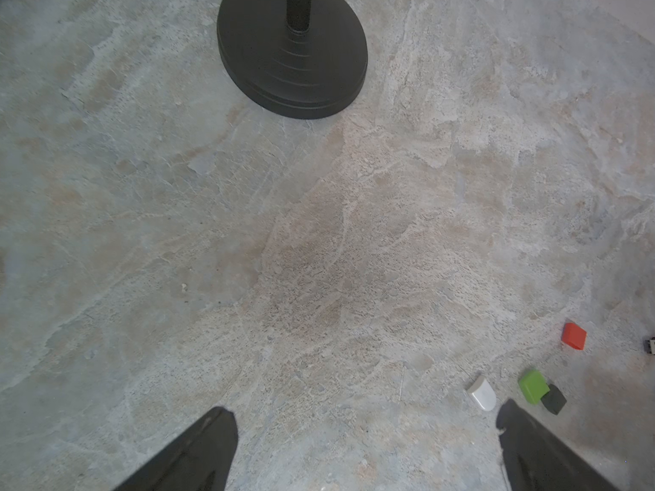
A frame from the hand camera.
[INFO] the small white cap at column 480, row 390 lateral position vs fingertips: 8 cm right.
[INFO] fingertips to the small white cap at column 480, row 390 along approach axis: 8 cm.
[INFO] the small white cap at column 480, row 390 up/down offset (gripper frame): 9 cm down.
